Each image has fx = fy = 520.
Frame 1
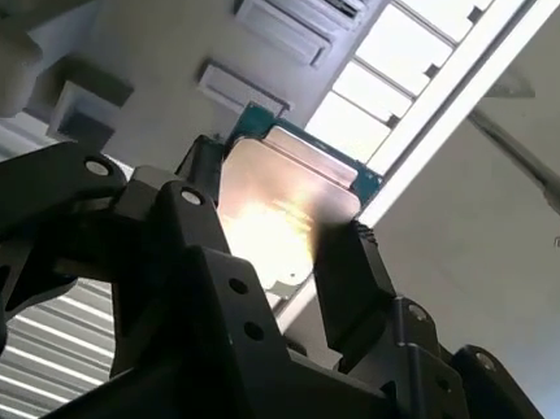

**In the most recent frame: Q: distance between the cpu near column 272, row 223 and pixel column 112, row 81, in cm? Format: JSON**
{"result_cm": 21.8}

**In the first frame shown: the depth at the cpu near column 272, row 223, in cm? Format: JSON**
{"result_cm": 14.4}

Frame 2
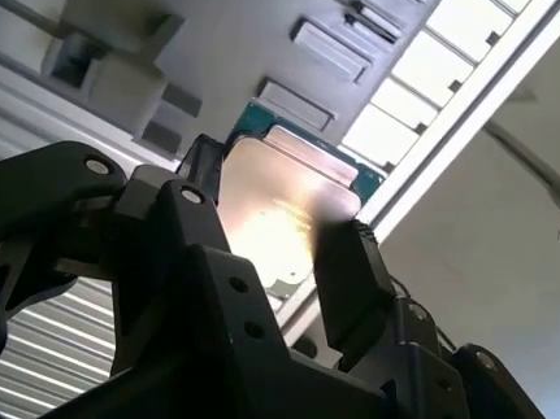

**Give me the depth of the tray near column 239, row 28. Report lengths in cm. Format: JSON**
{"result_cm": 35.7}

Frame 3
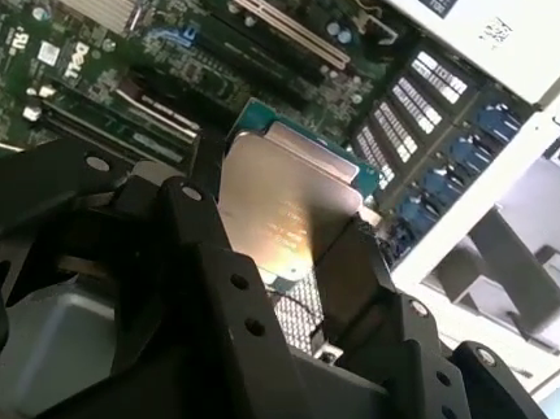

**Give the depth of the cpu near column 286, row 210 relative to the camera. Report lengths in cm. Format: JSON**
{"result_cm": 15.0}

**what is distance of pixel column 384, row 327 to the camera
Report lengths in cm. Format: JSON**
{"result_cm": 11.3}

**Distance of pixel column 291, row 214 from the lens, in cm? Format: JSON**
{"result_cm": 15.1}

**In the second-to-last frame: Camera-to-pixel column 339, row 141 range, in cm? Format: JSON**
{"result_cm": 40.2}

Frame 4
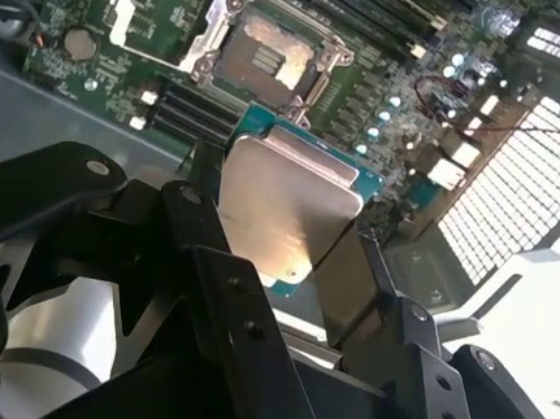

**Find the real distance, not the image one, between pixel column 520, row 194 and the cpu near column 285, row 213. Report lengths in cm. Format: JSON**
{"result_cm": 22.5}

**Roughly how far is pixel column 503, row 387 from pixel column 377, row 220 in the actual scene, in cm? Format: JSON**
{"result_cm": 31.8}

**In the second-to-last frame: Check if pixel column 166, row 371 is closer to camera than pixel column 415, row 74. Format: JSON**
{"result": true}

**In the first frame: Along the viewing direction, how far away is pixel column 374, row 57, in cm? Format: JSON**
{"result_cm": 32.9}

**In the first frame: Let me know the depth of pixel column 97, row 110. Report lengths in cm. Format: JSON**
{"result_cm": 32.9}

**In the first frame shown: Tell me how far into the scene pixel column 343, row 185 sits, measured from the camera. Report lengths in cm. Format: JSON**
{"result_cm": 14.4}

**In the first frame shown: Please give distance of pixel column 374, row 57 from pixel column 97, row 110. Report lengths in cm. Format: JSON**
{"result_cm": 18.1}

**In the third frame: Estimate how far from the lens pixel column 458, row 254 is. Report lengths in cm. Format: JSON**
{"result_cm": 46.2}

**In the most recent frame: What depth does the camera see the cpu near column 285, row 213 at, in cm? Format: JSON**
{"result_cm": 14.1}

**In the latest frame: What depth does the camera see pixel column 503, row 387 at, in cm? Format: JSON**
{"result_cm": 10.4}

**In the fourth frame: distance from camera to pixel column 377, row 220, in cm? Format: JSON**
{"result_cm": 41.9}

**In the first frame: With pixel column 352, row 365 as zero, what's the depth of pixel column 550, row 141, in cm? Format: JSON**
{"result_cm": 115.2}

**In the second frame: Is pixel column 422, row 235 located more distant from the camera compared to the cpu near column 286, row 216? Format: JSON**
{"result": true}

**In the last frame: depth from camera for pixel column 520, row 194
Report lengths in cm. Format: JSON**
{"result_cm": 31.4}

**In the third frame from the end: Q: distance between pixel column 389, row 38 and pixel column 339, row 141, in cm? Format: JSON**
{"result_cm": 8.7}

